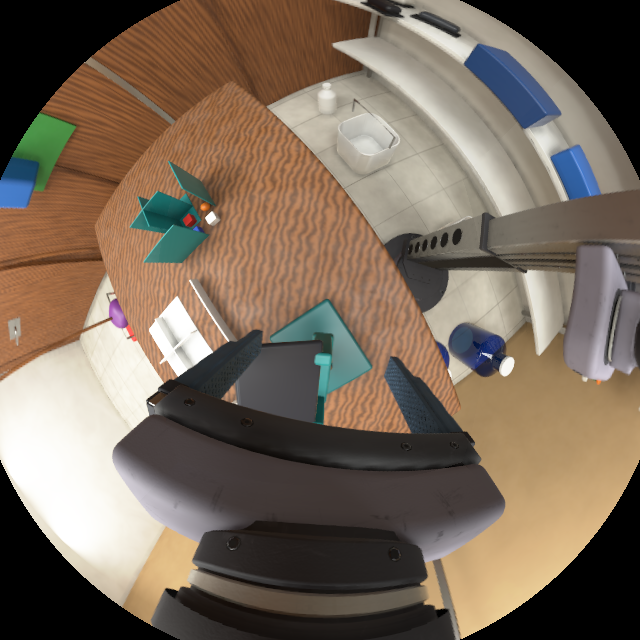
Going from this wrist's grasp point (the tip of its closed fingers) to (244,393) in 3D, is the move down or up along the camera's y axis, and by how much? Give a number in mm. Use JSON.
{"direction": "down", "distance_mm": 51}

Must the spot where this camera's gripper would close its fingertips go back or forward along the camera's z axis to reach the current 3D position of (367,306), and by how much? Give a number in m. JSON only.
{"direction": "forward", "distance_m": 0.211}

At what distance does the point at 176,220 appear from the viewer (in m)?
0.371

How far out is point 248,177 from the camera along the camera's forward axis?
36.7 cm

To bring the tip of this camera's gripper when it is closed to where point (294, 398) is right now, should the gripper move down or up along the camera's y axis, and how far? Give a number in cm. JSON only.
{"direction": "down", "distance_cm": 6.7}

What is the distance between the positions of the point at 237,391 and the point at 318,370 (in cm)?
10.5

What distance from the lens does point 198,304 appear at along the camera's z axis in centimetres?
43.2

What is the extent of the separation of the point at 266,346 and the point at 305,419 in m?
0.128

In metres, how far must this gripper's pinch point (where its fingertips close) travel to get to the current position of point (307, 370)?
0.062

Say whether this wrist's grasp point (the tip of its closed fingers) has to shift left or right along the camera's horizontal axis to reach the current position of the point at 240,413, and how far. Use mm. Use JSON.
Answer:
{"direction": "left", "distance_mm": 34}

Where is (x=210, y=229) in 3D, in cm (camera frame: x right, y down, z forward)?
(-24.3, -20.1, 39.4)

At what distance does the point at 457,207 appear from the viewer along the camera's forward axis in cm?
104.4

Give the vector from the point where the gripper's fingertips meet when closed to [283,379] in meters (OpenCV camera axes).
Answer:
(-0.049, 0.037, 0.039)

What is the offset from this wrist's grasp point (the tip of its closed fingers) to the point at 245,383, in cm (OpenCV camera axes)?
(-9.0, 3.8, 1.7)

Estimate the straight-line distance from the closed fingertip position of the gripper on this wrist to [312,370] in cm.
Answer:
6.4

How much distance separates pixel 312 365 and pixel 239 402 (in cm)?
10.1

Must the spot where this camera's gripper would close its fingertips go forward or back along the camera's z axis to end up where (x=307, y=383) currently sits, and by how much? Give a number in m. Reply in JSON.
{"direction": "forward", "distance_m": 0.056}

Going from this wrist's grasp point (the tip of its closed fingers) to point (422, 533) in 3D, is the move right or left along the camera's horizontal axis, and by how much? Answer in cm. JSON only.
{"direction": "right", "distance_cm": 2.1}

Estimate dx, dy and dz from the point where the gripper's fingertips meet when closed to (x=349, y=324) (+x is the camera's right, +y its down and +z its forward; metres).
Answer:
(0.055, -0.026, 0.220)

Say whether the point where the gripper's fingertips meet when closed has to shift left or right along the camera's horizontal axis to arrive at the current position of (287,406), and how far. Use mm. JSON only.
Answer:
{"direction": "left", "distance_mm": 47}
